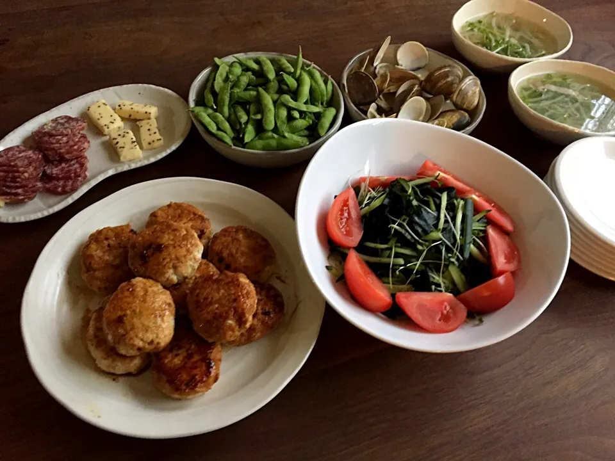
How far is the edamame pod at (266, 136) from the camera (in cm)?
51.3
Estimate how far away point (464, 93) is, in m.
0.554
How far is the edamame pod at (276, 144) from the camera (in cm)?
50.8
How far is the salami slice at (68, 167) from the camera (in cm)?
50.3
